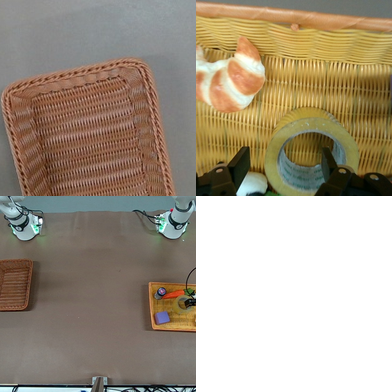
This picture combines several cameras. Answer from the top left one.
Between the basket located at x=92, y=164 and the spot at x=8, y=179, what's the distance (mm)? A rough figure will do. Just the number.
155
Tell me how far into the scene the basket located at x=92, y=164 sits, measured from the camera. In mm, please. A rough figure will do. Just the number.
659
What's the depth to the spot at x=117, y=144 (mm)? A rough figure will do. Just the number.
654
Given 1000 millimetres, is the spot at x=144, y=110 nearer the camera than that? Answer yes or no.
Yes.
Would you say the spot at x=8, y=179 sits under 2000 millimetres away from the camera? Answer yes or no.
Yes.
